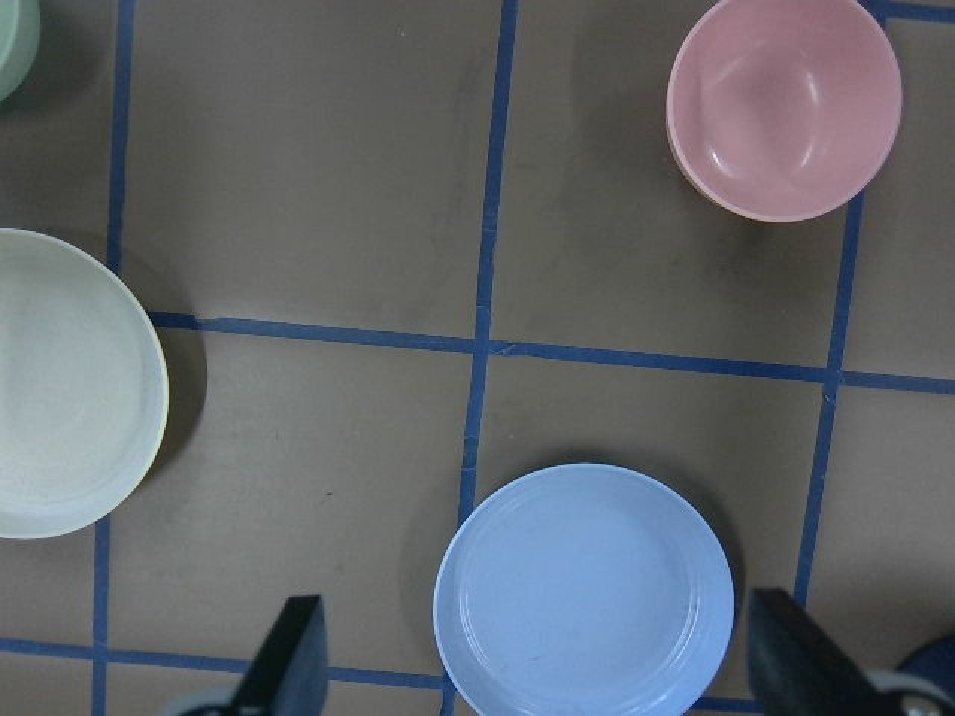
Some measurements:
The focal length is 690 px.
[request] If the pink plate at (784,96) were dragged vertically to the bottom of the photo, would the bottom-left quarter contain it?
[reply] no
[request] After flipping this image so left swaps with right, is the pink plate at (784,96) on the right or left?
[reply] left
